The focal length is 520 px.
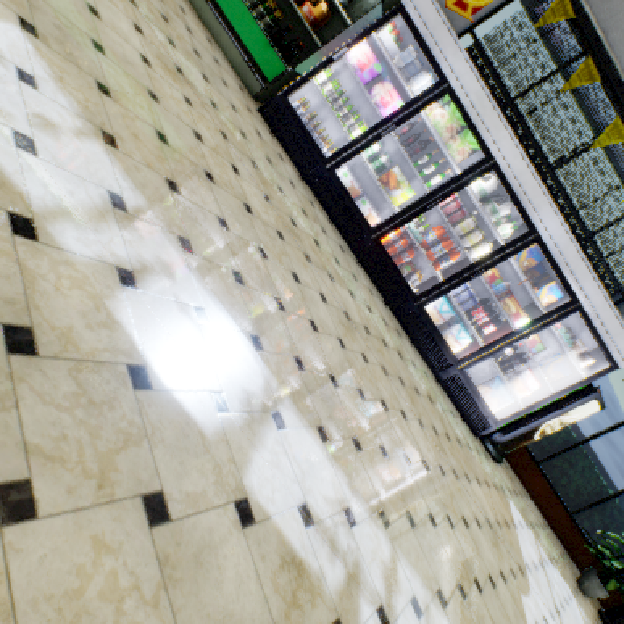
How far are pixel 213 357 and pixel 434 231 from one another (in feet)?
15.9

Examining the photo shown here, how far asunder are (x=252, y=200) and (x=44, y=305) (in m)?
2.55

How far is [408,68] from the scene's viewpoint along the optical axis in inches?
231

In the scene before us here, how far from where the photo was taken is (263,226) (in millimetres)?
3880

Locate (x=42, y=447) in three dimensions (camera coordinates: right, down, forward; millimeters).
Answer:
(-688, 340, 1359)

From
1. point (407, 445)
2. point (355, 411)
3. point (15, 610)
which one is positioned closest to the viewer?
point (15, 610)

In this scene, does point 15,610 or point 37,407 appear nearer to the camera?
point 15,610

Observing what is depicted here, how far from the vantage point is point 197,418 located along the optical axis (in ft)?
6.50

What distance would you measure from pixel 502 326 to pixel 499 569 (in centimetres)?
324

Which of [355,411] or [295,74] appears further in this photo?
[295,74]

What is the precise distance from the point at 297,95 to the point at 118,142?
14.6 feet

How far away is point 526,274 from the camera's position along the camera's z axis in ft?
20.6

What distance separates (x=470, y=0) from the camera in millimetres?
6041

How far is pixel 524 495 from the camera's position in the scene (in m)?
8.15

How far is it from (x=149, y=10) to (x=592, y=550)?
29.4 feet

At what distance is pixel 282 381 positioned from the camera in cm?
279

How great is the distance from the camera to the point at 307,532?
2241 millimetres

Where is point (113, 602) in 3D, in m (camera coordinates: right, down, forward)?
(-0.48, 0.70, 1.32)

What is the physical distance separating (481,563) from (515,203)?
3826mm

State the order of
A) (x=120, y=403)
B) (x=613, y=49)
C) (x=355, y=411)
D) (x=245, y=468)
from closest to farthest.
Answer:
(x=120, y=403) → (x=245, y=468) → (x=355, y=411) → (x=613, y=49)

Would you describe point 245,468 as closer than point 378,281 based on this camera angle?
Yes

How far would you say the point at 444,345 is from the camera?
21.9 feet

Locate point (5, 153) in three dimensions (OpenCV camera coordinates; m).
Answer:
(-1.07, -0.56, 1.78)
